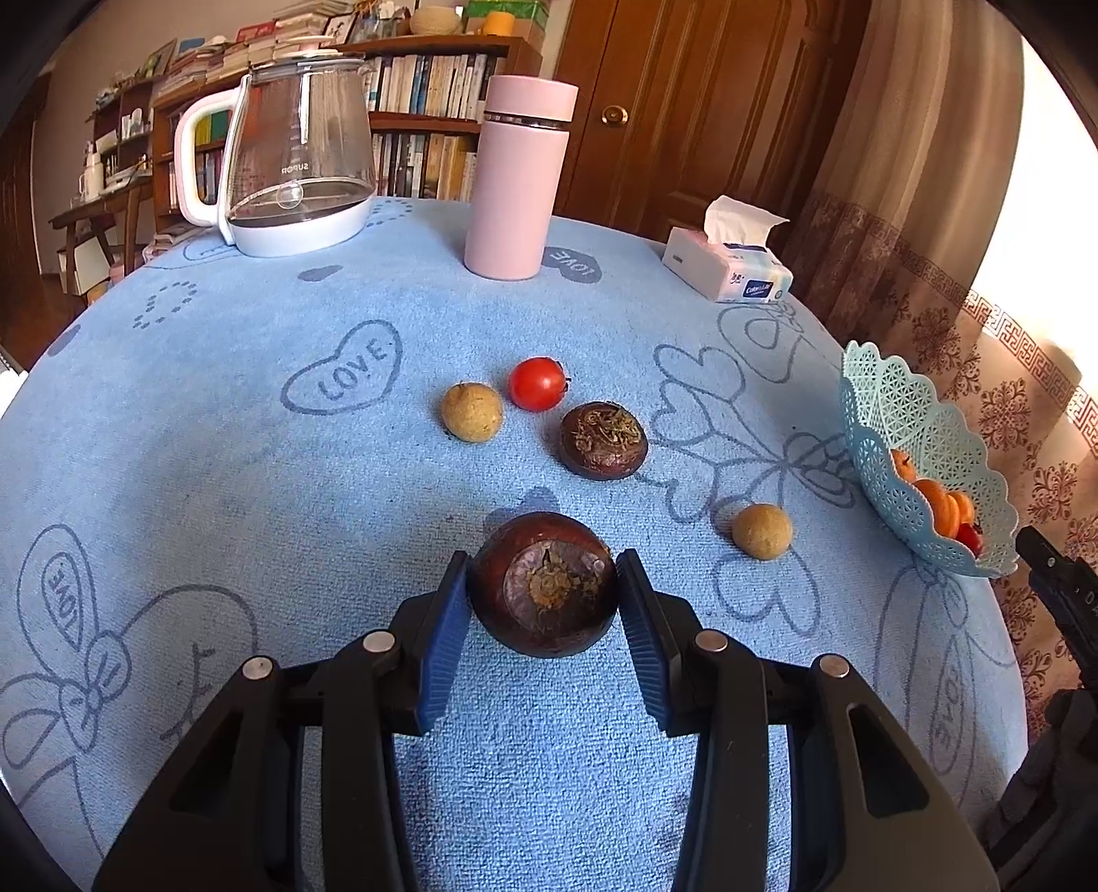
**In terms of actual physical length, which is longer, the red tomato at [539, 382] or the tissue pack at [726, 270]?**
the tissue pack

**Given a maximum jaw aperture of 1.5 cm, is the tan fruit at [471, 407] too wide to be grasped between the jaws?**
yes

**Looking from the tissue pack in the image, is the tan fruit at [471, 407] up or down?**
down

**Which way, left or right, should the tan fruit at [471, 407] be dragged across the image to reach the pale blue lattice fruit basket at [890, 404]?**
right

